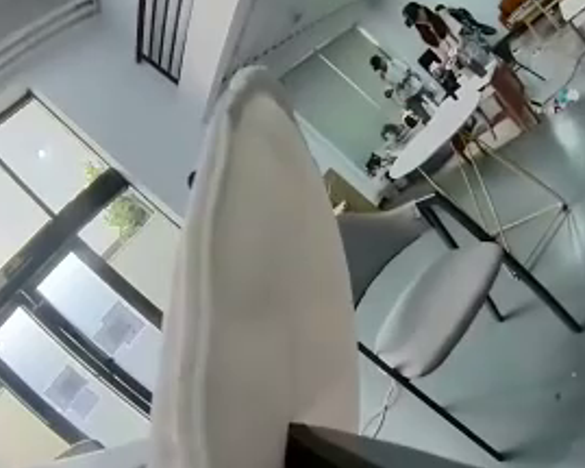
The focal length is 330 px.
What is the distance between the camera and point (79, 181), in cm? 341.9 cm
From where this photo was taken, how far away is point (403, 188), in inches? 174.3 in
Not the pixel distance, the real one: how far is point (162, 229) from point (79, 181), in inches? 45.5 in
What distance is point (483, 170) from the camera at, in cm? 233.6 cm
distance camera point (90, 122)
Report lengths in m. 3.423 m
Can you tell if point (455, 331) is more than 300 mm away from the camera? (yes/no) yes
